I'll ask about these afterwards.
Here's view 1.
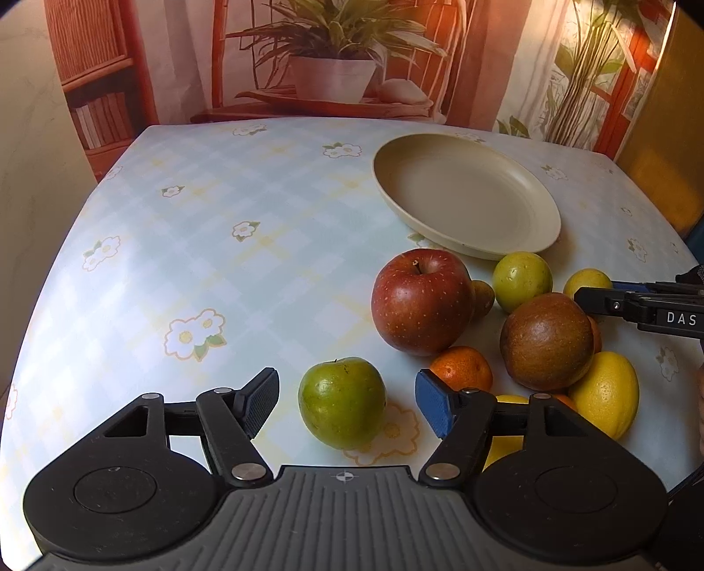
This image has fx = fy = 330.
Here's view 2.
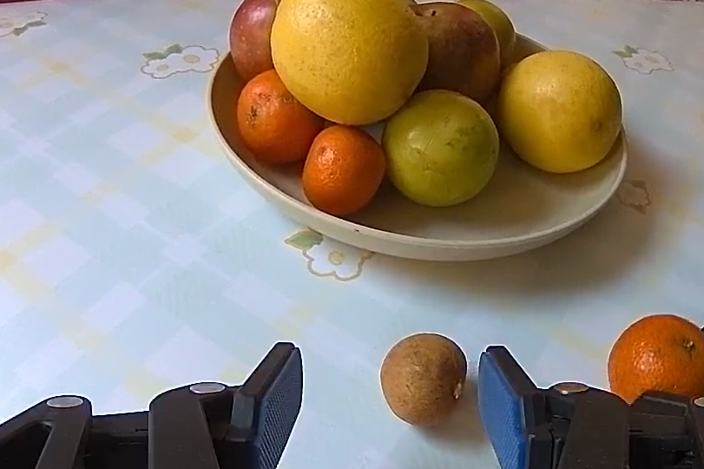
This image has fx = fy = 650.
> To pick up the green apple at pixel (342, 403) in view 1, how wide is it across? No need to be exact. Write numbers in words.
four centimetres
